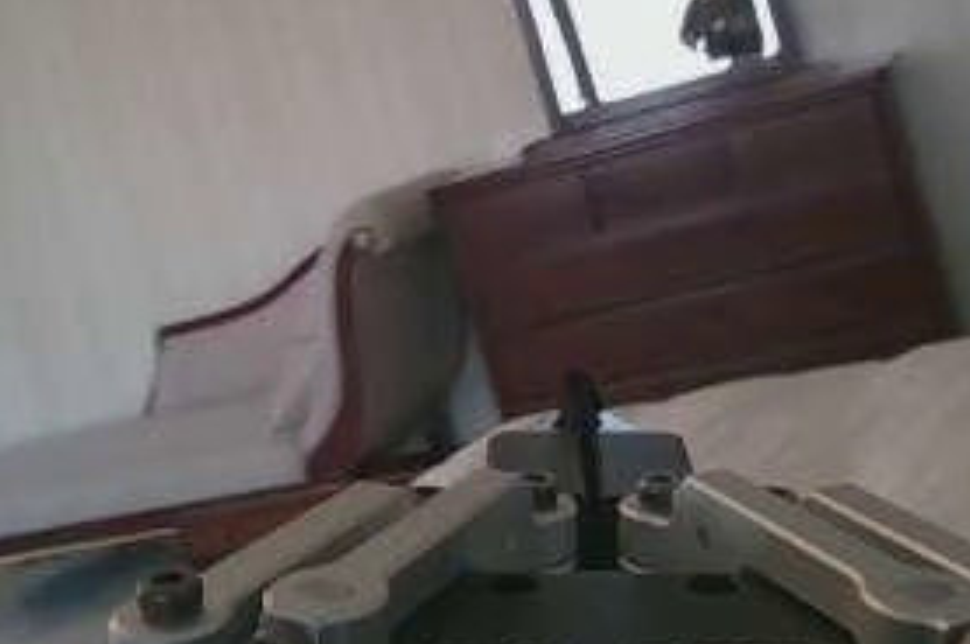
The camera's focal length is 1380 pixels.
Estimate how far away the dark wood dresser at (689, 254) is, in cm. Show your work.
True size ≈ 113.2 cm
Edges: (473, 314), (919, 192)
Size in pixels = √((919 - 473)² + (314 - 192)²) = 462 px
Depth = focal length × true size / size in pixels = 1380 × 113.2 / 462 = 338.1 cm
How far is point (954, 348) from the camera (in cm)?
166.2
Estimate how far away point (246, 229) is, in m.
4.184
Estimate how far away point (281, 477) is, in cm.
329.9
